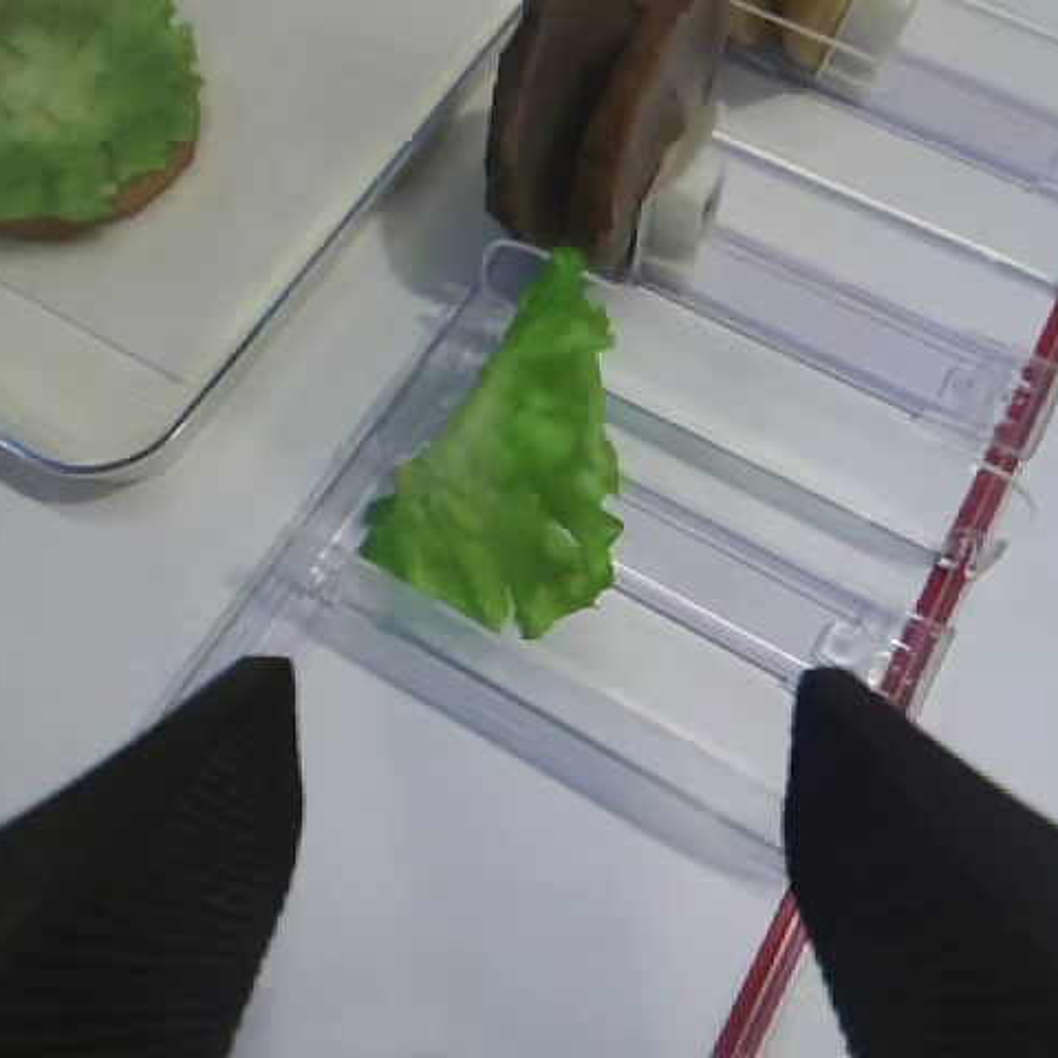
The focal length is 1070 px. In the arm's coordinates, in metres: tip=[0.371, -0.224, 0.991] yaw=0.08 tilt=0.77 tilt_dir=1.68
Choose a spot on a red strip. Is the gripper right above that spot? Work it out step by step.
Red strip: pixel (781, 953)
Spot straight below the gripper: (567, 850)
Offset right in the picture ≈ 0.056 m
Offset up in the picture ≈ -0.026 m
Picture right, in the arm's axes = (cos(yaw), sin(yaw)) = (cos(0.08), sin(0.08)) = (0.997, 0.080)
Picture up, in the arm's axes = (-sin(yaw), cos(yaw)) = (-0.080, 0.997)
Move = offset right * picture right + offset up * picture up = 0.056 * (0.997, 0.080) + (-0.026) * (-0.080, 0.997) = (0.058, -0.021) m
Goal = tip + move = (0.371, -0.224) + (0.058, -0.021) = (0.429, -0.245) m
Length of the move = sqrt(0.058^2 + (-0.021)^2) = 0.062 m
Lined up (within 0.02 m)? 0.062 >= 0.02, so no
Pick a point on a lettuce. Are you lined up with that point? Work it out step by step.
Lettuce: pixel (497, 527)
Spot straight below the gripper: (567, 850)
Offset right in the picture ≈ -0.019 m
Offset up in the picture ≈ 0.077 m
Picture right, in the arm's axes = (cos(yaw), sin(yaw)) = (cos(0.08), sin(0.08)) = (0.997, 0.080)
Picture up, in the arm's axes = (-sin(yaw), cos(yaw)) = (-0.080, 0.997)
Move = offset right * picture right + offset up * picture up = -0.019 * (0.997, 0.080) + 0.077 * (-0.080, 0.997) = (-0.025, 0.075) m
Goal = tip + move = (0.371, -0.224) + (-0.025, 0.075) = (0.346, -0.149) m
Length of the move = sqrt((-0.025)^2 + 0.075^2) = 0.079 m
Lined up (within 0.02 m)? 0.079 >= 0.02, so no
